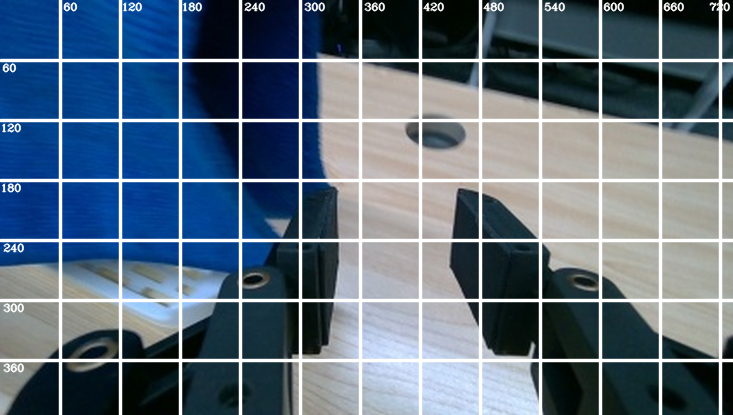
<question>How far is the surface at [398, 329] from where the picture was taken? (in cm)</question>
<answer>Looks like 19.4 centimeters.</answer>
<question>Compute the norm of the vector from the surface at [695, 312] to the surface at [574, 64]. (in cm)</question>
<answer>Approximately 188.4 centimeters.</answer>
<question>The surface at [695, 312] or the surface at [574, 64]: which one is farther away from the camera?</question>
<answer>It's the surface at [574, 64].</answer>
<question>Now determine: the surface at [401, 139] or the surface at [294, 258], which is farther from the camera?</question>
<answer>My answer is the surface at [401, 139].</answer>
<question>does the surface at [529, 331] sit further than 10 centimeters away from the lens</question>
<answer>No.</answer>
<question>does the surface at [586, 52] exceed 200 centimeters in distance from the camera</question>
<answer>No.</answer>
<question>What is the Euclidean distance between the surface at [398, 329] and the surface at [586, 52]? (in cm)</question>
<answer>About 148.5 centimeters.</answer>
